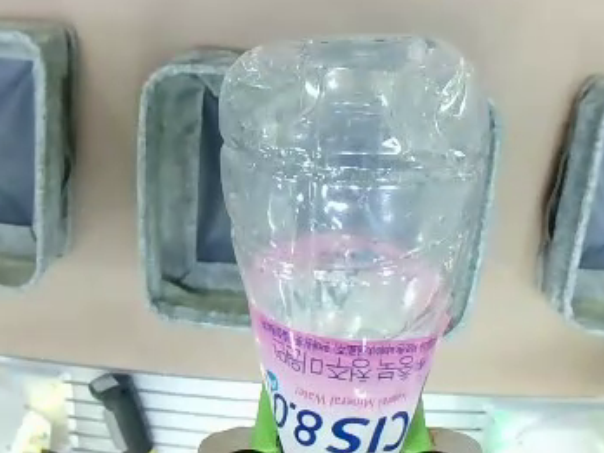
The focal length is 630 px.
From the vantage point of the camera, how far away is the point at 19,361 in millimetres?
802

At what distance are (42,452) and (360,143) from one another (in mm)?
860

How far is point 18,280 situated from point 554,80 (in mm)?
514

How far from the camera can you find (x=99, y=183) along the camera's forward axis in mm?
570

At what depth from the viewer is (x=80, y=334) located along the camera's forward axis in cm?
62.5

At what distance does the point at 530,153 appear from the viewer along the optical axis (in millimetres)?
562

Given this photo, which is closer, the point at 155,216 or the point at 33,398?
the point at 155,216

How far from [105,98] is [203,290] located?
0.664 feet

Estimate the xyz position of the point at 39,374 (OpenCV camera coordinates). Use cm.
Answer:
(-36.2, 20.1, 80.2)

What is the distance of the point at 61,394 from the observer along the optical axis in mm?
804

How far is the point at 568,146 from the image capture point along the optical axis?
543 millimetres

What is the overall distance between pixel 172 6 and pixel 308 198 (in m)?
0.47

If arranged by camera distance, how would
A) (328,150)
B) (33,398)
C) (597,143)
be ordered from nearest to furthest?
(328,150)
(597,143)
(33,398)

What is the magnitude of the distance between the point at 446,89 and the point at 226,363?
56.8cm

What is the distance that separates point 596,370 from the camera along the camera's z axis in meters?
0.64

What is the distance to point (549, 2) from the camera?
0.51 metres

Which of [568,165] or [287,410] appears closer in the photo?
[287,410]

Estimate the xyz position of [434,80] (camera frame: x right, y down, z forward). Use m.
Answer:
(0.022, -0.024, 0.102)

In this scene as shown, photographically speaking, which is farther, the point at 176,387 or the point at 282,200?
the point at 176,387

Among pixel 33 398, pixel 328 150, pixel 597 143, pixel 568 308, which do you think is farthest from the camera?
pixel 33 398

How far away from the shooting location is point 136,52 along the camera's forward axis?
0.53 m

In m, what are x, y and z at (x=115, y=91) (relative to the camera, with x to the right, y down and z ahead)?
(-0.167, -0.122, 0.542)

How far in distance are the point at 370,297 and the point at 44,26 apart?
50.8cm
